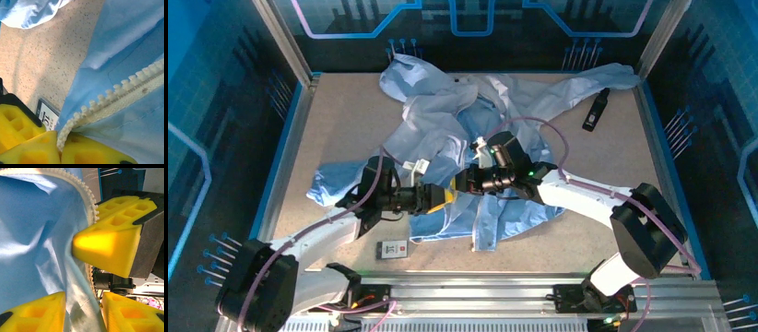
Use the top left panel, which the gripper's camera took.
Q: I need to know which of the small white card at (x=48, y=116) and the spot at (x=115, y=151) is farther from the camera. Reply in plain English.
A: Comparing the small white card at (x=48, y=116) with the spot at (x=115, y=151), the object at greater depth is the small white card at (x=48, y=116).
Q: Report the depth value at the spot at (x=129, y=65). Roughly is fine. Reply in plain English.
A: From the viewpoint of this photo, the spot at (x=129, y=65) is 209 millimeters away.
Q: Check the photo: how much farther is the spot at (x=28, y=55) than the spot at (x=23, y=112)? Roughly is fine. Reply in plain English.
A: The additional distance from the camera to the spot at (x=28, y=55), beyond the spot at (x=23, y=112), is 257 millimeters.
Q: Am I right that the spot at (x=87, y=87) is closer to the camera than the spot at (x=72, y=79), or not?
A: Yes
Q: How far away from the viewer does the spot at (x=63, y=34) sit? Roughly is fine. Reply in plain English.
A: Relative to the camera, the spot at (x=63, y=34) sits at a depth of 305 millimeters.
